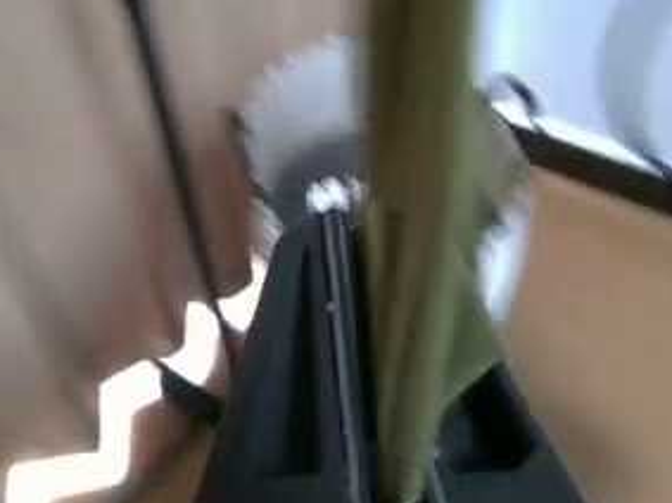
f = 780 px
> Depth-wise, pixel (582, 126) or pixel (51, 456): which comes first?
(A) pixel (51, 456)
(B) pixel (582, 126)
A
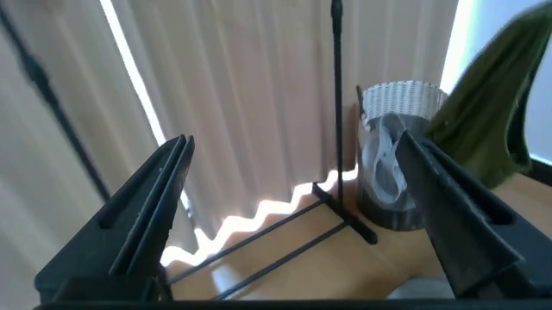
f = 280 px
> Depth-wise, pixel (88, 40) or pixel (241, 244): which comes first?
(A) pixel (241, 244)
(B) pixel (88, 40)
B
